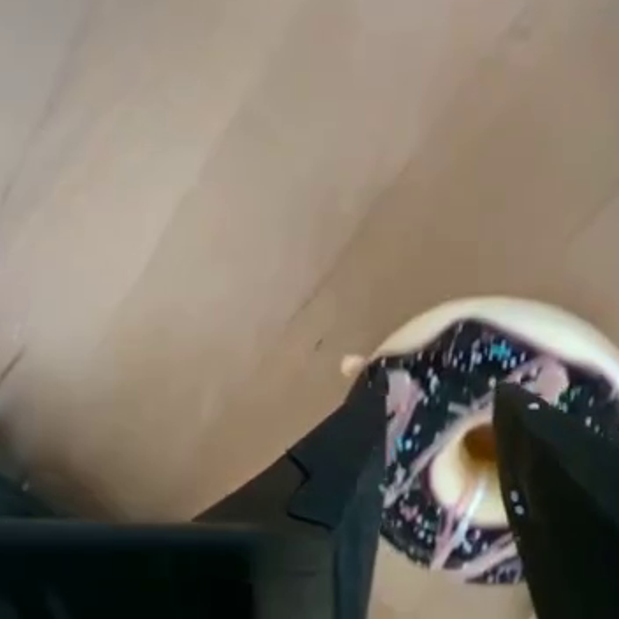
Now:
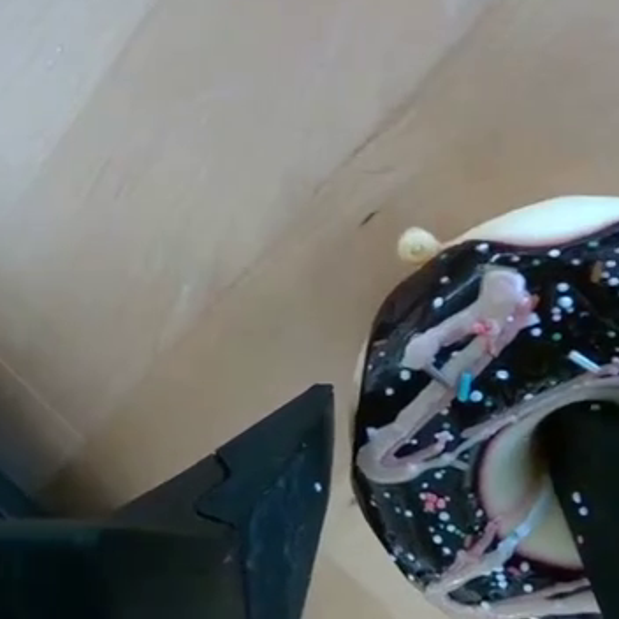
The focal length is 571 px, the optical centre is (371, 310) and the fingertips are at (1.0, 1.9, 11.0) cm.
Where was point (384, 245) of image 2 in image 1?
[330, 362]
